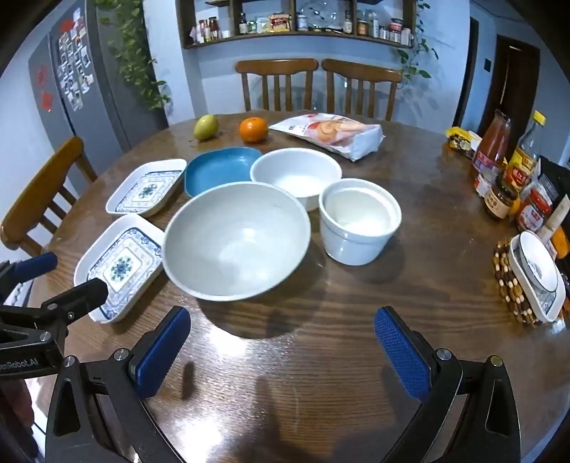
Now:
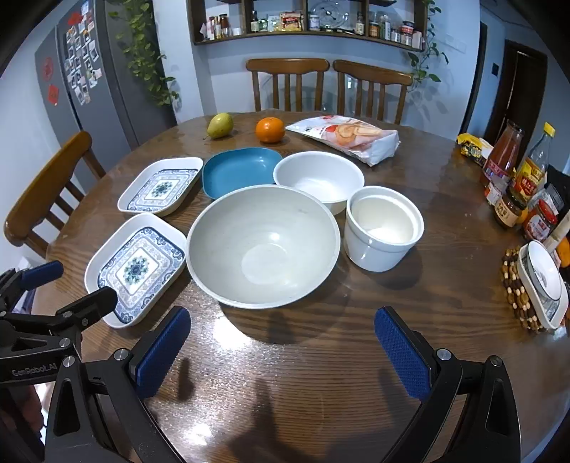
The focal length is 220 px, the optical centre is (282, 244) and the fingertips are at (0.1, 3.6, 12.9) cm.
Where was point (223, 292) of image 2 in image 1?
[195, 286]
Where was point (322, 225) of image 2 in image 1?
[295, 219]
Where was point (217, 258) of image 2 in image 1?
[193, 254]
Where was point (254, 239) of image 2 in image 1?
[231, 236]
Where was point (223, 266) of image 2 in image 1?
[199, 262]
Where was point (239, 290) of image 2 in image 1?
[214, 285]
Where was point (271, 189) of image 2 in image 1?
[246, 186]
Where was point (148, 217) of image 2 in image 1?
[133, 217]
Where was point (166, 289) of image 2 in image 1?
[148, 286]
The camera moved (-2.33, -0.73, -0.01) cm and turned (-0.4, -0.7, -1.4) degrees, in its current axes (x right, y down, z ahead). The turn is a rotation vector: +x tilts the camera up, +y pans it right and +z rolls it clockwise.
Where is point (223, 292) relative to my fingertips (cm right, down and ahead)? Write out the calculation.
Match in image 1: (195, 286)
Lens distortion: too large to triangulate
Depth by eye ≈ 18.0 cm
Right of the camera ≈ -5.1 cm
Down from the camera ≈ 4.1 cm
Offset = (right, down, depth) − fingertips = (-5.1, 4.1, 18.0) − (0.1, 3.6, 12.9) = (-5.2, 0.5, 5.1) cm
Would closing now pinch that exact spot? no
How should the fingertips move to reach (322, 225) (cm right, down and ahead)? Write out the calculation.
Match in image 1: (295, 219)
Lens distortion: small
Without the rotation = (295, 219) rotated by (0.4, 0.7, 1.4) degrees = (298, 218)
Parallax in x = 298 − 322 = -24 px
Pixels from centre = 298 − 282 = 16 px
Depth = (focal length × move right − pixels from centre × move ahead) ÷ parallax = (220 × (-2.33) − 16 × (-0.01)) ÷ (-24) = (-512.6 − (-0.16)) ÷ (-24) = -512.44 ÷ (-24) = 21.4 cm
Right of the camera = (x − centre x) × depth ÷ focal length = (322 − 282) × 21.4 ÷ 220 = 3.9 cm
Down from the camera = (y − centre y) × depth ÷ focal length = (225 − 244) × 21.4 ÷ 220 = -1.8 cm
Offset = (right, down, depth) − fingertips = (3.9, -1.8, 21.4) − (0.1, 3.6, 12.9) = (3.8, -5.4, 8.5) cm
Would closing now pinch that exact spot? no
